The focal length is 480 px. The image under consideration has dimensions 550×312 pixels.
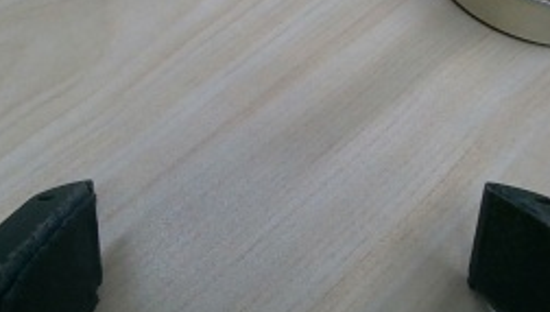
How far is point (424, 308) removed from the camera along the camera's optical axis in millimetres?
101

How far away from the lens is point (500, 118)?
129 mm

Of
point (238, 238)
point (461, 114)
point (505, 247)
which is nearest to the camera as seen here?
point (505, 247)

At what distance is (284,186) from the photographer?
11.5 cm

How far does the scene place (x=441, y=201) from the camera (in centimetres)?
11.5

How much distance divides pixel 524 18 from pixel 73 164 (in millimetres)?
127

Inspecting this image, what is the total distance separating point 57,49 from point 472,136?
11.6cm

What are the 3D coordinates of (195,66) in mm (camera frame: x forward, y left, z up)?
(132, 22, 25)

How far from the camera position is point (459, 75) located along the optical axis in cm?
13.6

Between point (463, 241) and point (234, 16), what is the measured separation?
0.089 meters

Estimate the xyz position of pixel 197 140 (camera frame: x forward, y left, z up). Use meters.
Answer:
(0.120, 0.020, 0.004)

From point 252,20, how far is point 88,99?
0.173ft

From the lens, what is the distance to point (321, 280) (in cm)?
10.3

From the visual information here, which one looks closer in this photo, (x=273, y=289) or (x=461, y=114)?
(x=273, y=289)

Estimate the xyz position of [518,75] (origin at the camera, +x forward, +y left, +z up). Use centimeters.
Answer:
(13.7, -6.7, 2.2)

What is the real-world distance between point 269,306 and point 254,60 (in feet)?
0.225

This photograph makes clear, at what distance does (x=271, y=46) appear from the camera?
0.450 ft

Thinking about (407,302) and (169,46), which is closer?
(407,302)

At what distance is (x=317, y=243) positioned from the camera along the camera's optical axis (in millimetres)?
108

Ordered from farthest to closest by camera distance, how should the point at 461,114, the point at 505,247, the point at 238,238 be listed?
the point at 461,114 → the point at 238,238 → the point at 505,247

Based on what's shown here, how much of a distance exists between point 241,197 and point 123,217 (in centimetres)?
2.8

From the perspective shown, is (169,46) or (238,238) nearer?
(238,238)

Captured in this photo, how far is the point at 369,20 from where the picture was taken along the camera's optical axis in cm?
14.5
